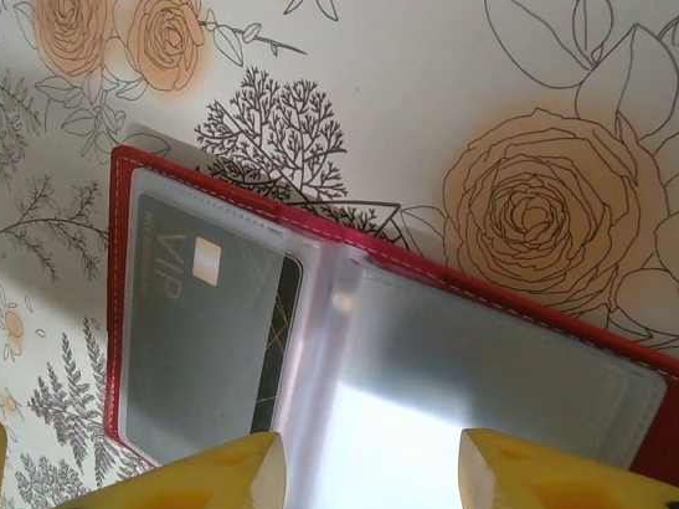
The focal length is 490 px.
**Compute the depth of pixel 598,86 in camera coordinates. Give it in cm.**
8.1 centimeters

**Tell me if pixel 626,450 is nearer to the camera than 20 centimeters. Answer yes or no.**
Yes

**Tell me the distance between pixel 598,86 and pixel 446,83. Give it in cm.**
2.8 centimeters

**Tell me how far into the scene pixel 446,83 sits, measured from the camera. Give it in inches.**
3.8 inches

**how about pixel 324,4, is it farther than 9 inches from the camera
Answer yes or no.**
No

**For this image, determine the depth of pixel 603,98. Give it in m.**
0.081 meters

